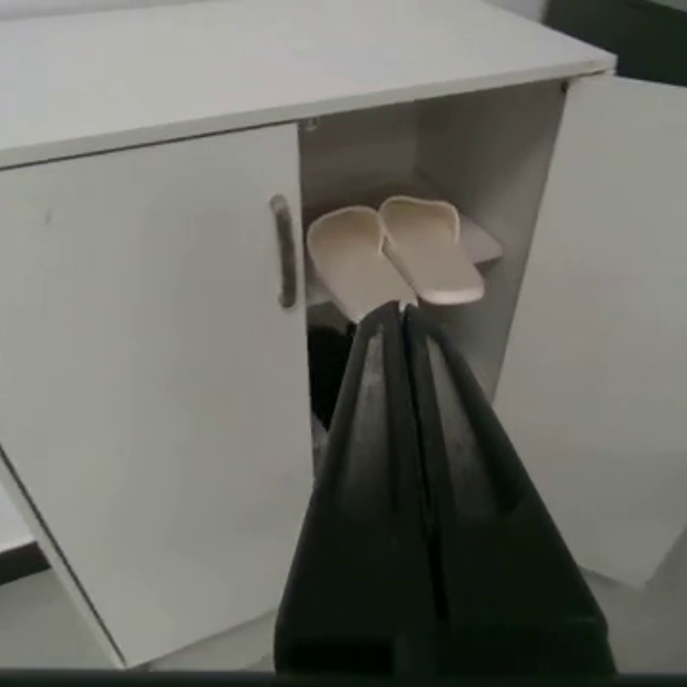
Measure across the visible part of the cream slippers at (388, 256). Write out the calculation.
Actual size ~ 16.3 cm
Opposite edges: (315, 269), (460, 245)
Size in the image = sqrt((460 - 315)**2 + (269 - 245)**2) = 147 px
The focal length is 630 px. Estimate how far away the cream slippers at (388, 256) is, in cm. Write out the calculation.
Depth = focal length * actual size / size in the image = 630 * 16.3 / 147 = 69.9 cm
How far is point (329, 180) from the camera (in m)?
0.828
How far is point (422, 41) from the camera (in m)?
0.517
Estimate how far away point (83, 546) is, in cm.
61.6
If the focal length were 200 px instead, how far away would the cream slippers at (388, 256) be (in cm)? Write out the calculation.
Depth = focal length * actual size / size in the image = 200 * 16.3 / 147 = 22.2 cm
